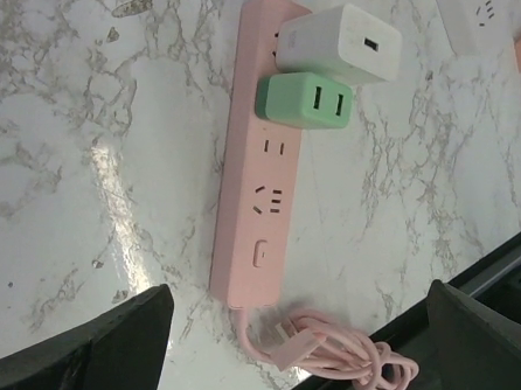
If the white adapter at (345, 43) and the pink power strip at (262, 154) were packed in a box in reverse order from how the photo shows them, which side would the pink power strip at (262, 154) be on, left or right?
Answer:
right
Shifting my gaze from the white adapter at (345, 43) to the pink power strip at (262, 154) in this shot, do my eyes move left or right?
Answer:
left
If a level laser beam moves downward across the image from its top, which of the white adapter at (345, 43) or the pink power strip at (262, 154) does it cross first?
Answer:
the white adapter
